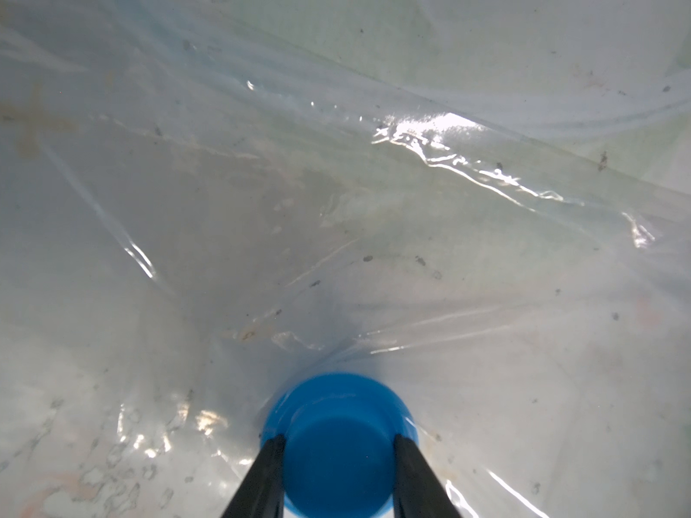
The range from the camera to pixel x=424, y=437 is 117 mm.
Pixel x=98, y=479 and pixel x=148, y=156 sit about 111 mm from each other.
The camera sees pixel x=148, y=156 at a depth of 100 mm.
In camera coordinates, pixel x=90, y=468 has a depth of 102 mm.
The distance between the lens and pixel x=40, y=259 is 97 mm.
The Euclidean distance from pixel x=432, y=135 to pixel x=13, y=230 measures 150 mm.
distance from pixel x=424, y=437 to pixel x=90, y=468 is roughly 126 mm
